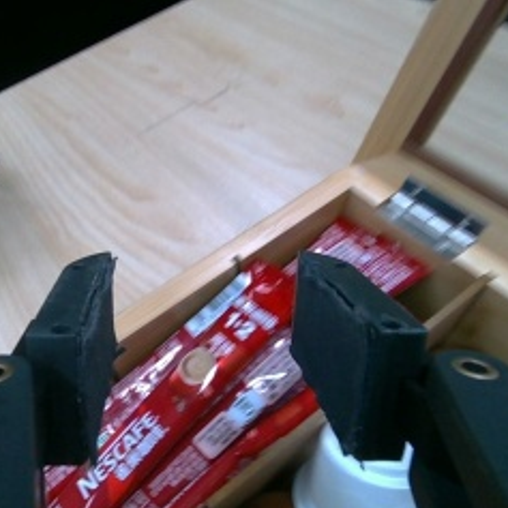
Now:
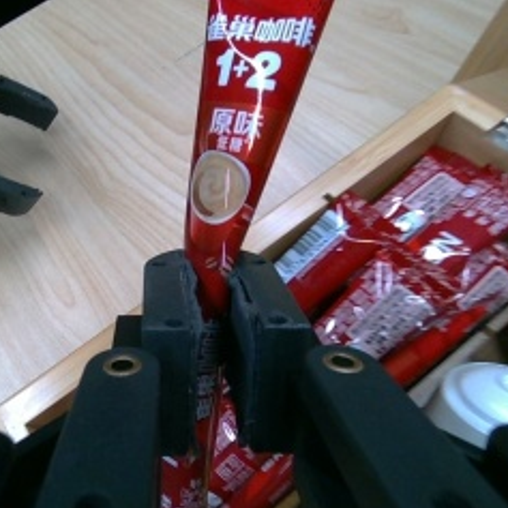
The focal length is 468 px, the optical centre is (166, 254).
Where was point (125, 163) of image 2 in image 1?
[83, 225]
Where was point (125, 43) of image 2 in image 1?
[94, 118]
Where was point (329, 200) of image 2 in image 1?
[236, 261]
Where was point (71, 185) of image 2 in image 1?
[32, 243]
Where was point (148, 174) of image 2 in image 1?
[103, 235]
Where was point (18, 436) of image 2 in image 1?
out of view
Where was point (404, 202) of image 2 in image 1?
hidden
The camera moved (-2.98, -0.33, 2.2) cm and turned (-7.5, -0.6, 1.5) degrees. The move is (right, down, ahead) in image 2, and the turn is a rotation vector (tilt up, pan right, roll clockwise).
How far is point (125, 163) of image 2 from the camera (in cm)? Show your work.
Match in image 1: (83, 225)
Lens distortion: small
With the camera's turn undone = (83, 225) rotated by (7.5, 0.6, -1.5) degrees = (85, 165)
Parallax in x = 85 - 125 = -40 px
Pixels from centre = 85 - 166 = -81 px
Depth = (focal length * move right - pixels from centre * move ahead) / parallax = (468 * (-2.98) - (-81) * 2.2) / (-40) = (-1394.64 - (-178.2)) / (-40) = -1216.44 / (-40) = 30.4 cm
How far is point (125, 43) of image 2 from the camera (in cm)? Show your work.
Match in image 1: (94, 118)
Lens distortion: small
With the camera's turn undone = (94, 118) rotated by (7.5, 0.6, -1.5) degrees = (91, 51)
Parallax in x = 91 - 125 = -34 px
Pixels from centre = 91 - 166 = -75 px
Depth = (focal length * move right - pixels from centre * move ahead) / parallax = (468 * (-2.98) - (-75) * 2.2) / (-34) = (-1394.64 - (-165)) / (-34) = -1229.64 / (-34) = 36.2 cm
